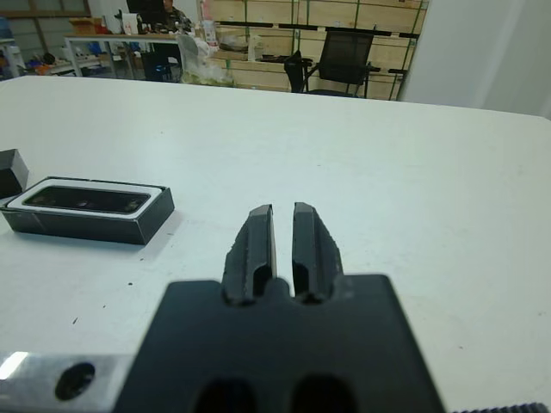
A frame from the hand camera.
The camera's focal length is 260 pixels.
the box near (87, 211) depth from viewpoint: 0.18 metres.
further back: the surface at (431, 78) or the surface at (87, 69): The surface at (87, 69).
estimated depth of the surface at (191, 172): 0.27 metres.
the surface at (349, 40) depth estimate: 2.01 metres.
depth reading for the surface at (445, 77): 1.93 metres.
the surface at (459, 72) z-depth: 1.86 metres.
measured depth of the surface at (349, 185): 0.27 metres.
